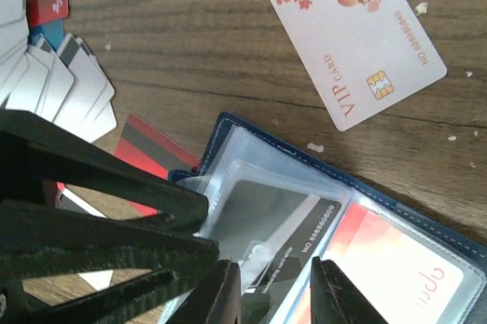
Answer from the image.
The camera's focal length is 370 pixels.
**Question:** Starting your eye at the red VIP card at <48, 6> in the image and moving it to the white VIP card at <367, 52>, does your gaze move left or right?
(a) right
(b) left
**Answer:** (a) right

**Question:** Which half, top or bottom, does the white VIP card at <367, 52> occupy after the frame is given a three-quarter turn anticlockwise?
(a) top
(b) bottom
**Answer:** (b) bottom

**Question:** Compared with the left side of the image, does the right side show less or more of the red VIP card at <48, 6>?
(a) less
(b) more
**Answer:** (a) less

